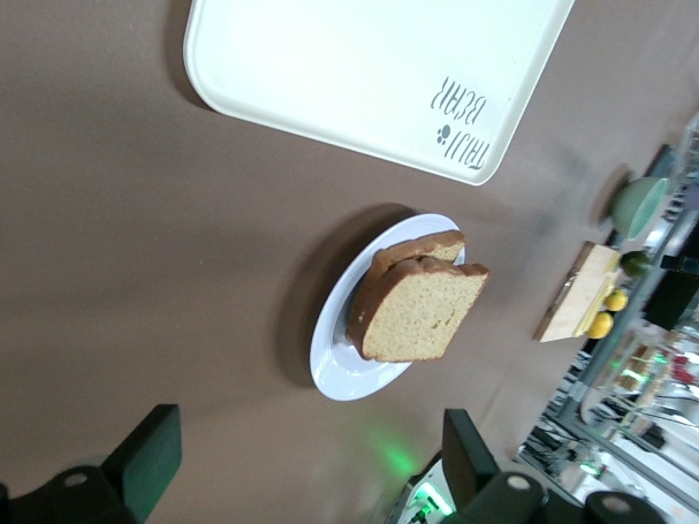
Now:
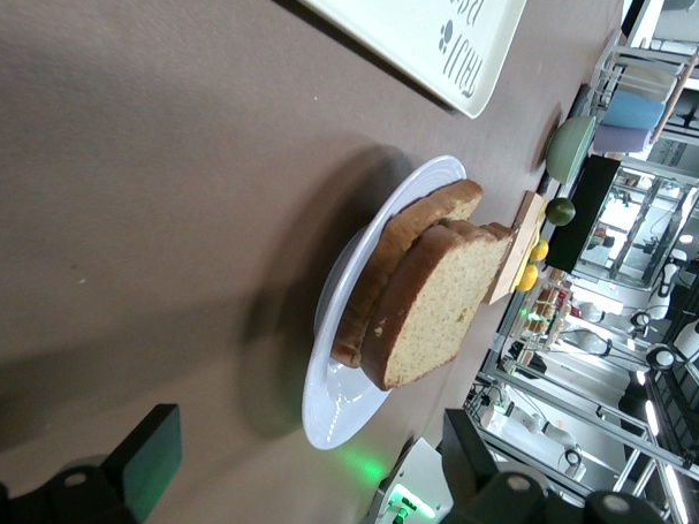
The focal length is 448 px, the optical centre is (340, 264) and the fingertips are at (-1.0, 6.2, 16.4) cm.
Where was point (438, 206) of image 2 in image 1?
[419, 247]
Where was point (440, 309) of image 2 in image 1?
[409, 313]
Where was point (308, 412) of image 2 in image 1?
[315, 364]
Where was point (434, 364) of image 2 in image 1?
[415, 356]
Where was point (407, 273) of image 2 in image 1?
[380, 285]
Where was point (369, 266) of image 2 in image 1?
[364, 278]
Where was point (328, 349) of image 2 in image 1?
[332, 324]
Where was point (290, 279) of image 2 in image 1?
[315, 279]
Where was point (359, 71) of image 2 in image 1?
[364, 163]
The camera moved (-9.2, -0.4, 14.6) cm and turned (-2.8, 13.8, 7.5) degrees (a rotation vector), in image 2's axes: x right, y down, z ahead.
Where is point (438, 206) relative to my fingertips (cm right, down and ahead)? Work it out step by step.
Match in image 1: (419, 247)
Lens distortion: small
Corrected for the turn = (419, 247) rotated by (2.8, -13.8, -7.5) degrees = (306, 222)
Disparity in x = 306 - 438 = -132 px
Pixels from centre = 306 - 340 = -34 px
Depth = (focal length * move right - pixels from centre * move ahead) / disparity = (448 * (-9.2) - (-34) * 14.6) / (-132) = (-4121.6 - (-496.4)) / (-132) = -3625.2 / (-132) = 27.5 cm
Right of the camera = (x - centre x) * depth / focal length = (438 - 340) * 27.5 / 448 = 6.0 cm
Down from the camera = (y - centre y) * depth / focal length = (206 - 264) * 27.5 / 448 = -3.6 cm
From the fingertips = (right, down, depth) - fingertips = (6.0, -3.6, 27.5) - (-1.0, 6.2, 16.4) = (7.0, -9.8, 11.1) cm
Between the fingers? no
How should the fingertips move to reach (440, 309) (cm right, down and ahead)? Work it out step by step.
Match in image 1: (409, 313)
Lens distortion: small
Corrected for the turn = (409, 313) rotated by (2.8, -13.8, -7.5) degrees = (305, 288)
Disparity in x = 305 - 440 = -135 px
Pixels from centre = 305 - 340 = -35 px
Depth = (focal length * move right - pixels from centre * move ahead) / disparity = (448 * (-9.2) - (-35) * 14.6) / (-135) = (-4121.6 - (-511)) / (-135) = -3610.6 / (-135) = 26.7 cm
Right of the camera = (x - centre x) * depth / focal length = (440 - 340) * 26.7 / 448 = 6.0 cm
Down from the camera = (y - centre y) * depth / focal length = (309 - 264) * 26.7 / 448 = 2.7 cm
From the fingertips = (right, down, depth) - fingertips = (6.0, 2.7, 26.7) - (-1.0, 6.2, 16.4) = (7.0, -3.5, 10.3) cm
Between the fingers? no
